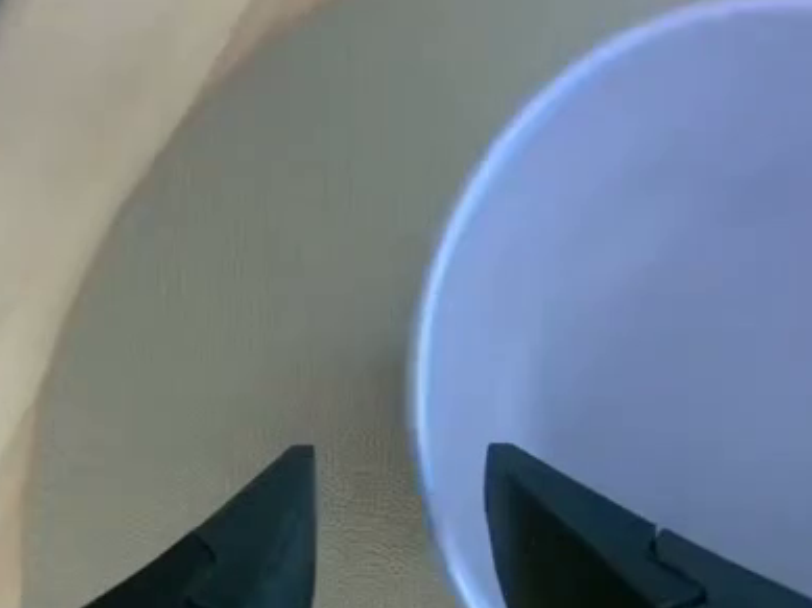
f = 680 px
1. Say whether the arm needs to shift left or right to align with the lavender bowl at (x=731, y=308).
Right
